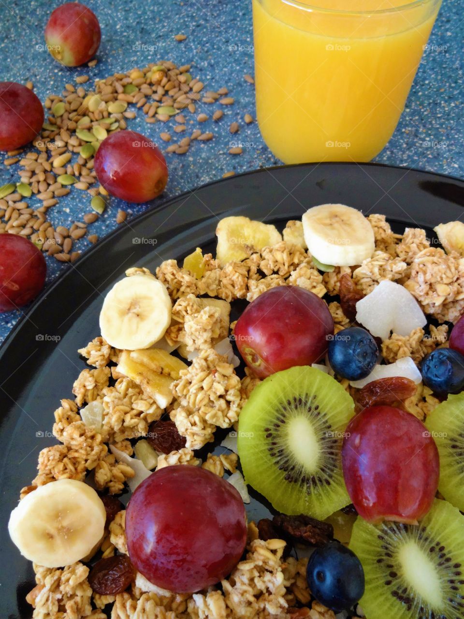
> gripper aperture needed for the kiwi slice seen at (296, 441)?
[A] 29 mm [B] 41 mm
B
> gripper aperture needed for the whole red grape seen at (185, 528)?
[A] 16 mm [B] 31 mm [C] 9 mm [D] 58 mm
B
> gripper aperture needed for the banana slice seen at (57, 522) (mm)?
26 mm
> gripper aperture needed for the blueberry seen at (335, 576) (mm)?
14 mm
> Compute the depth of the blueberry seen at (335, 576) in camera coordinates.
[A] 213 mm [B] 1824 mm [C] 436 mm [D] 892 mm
A
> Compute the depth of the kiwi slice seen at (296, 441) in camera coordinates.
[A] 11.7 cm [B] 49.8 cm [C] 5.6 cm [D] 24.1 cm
D
